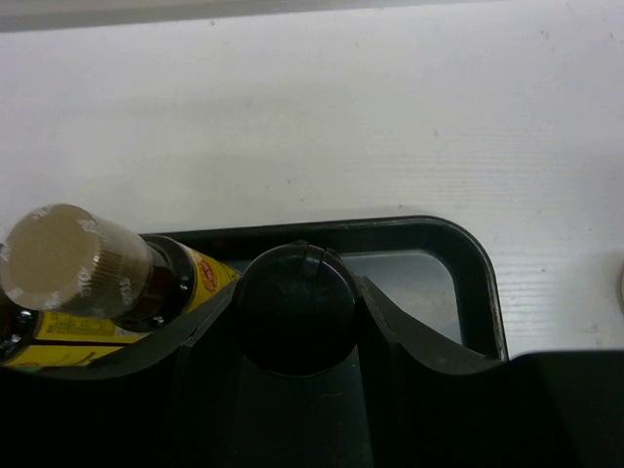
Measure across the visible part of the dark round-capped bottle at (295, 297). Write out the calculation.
True span ≈ 4.2 cm
Edges: (295, 242), (295, 375)
Apparent span = 375 − 242 = 133 px
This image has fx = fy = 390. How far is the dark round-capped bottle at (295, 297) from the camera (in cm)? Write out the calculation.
Depth = focal length × true span / apparent span = 390 × 4.2 / 133 = 12.3 cm
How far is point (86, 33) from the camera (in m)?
0.313
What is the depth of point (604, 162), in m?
0.246
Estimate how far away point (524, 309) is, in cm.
22.6
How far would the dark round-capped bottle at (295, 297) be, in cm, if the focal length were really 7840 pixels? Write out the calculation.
Depth = focal length × true span / apparent span = 7840 × 4.2 / 133 = 247.6 cm
